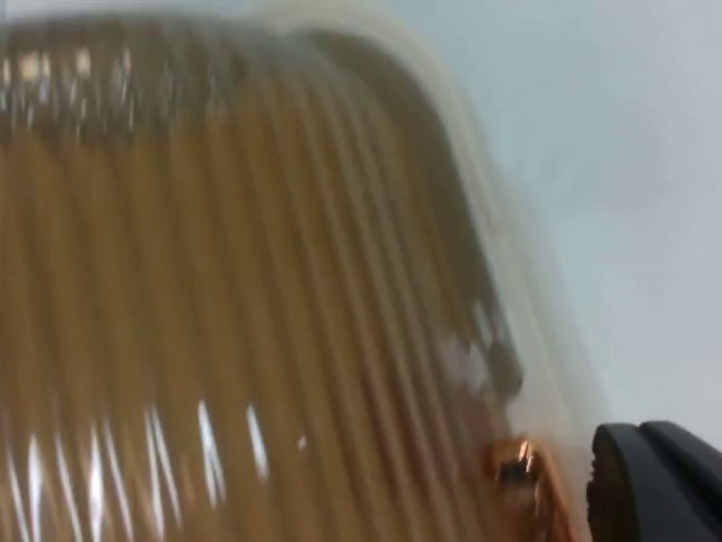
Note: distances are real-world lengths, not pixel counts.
Distance, the spot at pixel column 687, row 25 to the spot at pixel column 659, row 505?
around 9.8 in
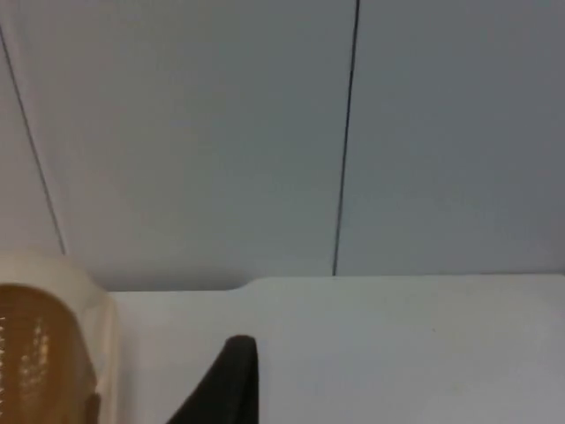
Distance, the spot at pixel column 282, row 406 to the spot at pixel column 393, row 350?
around 6.6 in
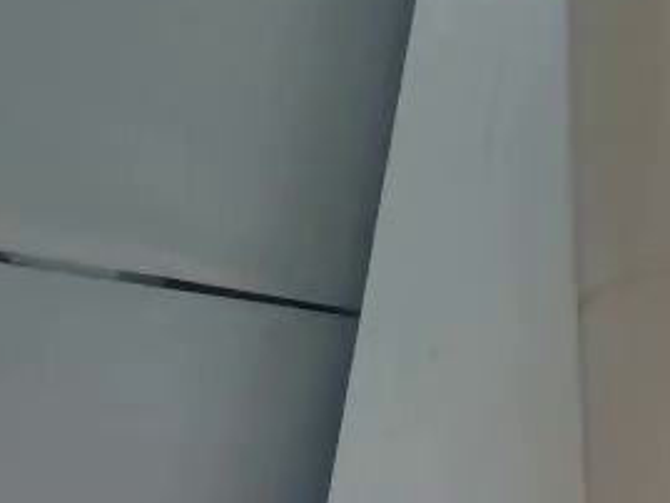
Distance, the spot at pixel column 277, row 75 to the spot at pixel column 564, row 469?
around 6.3 in
